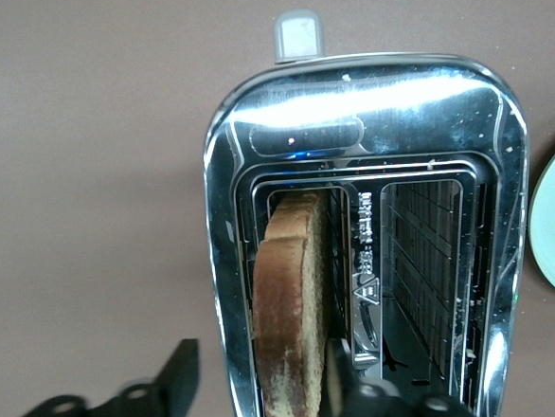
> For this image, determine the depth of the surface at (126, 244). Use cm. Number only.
37.5
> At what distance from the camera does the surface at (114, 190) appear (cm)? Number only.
36.2
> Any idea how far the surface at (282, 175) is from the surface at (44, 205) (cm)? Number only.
31.2
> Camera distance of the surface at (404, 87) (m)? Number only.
0.154
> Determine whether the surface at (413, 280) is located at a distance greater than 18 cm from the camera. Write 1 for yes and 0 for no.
1
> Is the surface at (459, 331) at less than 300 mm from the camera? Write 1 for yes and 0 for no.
1
